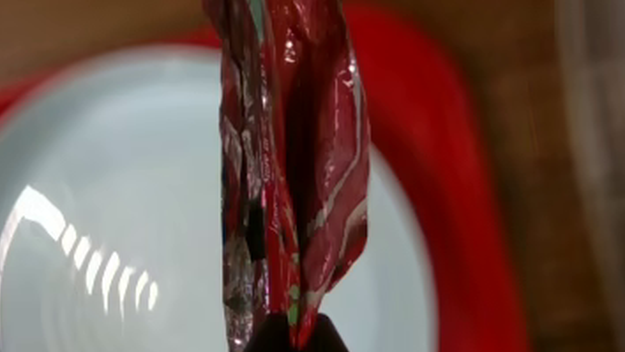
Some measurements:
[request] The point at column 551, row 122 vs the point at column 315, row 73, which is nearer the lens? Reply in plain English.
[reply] the point at column 315, row 73
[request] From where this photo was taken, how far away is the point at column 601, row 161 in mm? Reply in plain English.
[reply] It's roughly 204 mm from the lens.
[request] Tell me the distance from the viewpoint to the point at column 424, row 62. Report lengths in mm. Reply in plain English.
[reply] 200 mm.
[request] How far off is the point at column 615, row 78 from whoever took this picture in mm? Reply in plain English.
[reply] 203 mm.
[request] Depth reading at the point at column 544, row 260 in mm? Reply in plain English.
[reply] About 210 mm from the camera.
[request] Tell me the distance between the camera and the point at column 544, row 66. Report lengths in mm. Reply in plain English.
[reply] The camera is 208 mm from the point at column 544, row 66.
